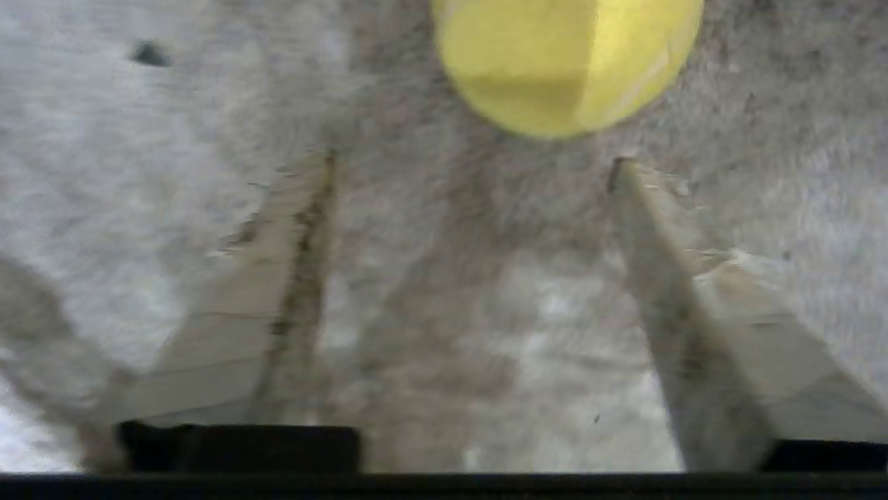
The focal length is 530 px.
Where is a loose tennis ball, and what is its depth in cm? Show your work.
Location: (568, 17)
Opposite edges: (434, 22), (701, 22)
Size in the image = 701 - 434 = 267 px
True size ≈ 6.4 cm
Distance from the camera = focal length * true size / size in the image = 530 * 6.4 / 267 = 12.7 cm
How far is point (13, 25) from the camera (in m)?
0.25
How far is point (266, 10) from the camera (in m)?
0.21
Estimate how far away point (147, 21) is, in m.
0.23
